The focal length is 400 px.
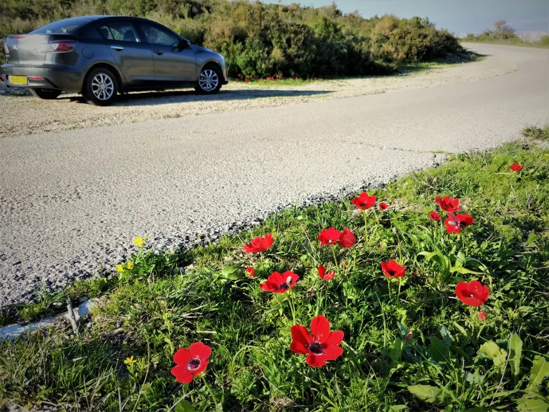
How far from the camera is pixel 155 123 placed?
622cm

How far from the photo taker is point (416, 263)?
2324mm

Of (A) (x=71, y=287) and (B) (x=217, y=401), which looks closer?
(B) (x=217, y=401)

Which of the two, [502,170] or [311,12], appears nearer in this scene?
[502,170]

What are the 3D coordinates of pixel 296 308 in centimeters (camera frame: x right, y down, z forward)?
(11, 50, 197)

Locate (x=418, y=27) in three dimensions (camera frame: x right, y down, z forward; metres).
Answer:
(10.03, -12.42, 28.02)

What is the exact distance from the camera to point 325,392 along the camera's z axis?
61.6 inches

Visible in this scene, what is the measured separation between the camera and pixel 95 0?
859 inches

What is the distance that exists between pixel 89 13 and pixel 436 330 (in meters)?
21.9

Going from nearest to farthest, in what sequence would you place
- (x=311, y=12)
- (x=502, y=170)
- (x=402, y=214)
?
(x=402, y=214)
(x=502, y=170)
(x=311, y=12)

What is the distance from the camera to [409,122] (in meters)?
6.50

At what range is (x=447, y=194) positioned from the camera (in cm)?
331

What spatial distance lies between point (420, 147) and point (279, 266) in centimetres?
332

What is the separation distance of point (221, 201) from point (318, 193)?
84 centimetres

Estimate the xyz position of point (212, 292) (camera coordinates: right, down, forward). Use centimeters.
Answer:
(-32, 44, 206)

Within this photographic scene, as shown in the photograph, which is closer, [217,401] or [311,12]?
[217,401]

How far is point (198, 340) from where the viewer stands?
1801 mm

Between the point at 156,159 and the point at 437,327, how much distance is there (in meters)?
3.48

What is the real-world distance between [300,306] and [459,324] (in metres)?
0.75

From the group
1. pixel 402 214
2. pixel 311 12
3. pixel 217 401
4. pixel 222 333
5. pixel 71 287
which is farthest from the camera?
pixel 311 12

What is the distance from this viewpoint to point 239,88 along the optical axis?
432 inches

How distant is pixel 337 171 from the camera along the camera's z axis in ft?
13.4

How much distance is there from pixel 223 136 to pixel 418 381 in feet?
14.6
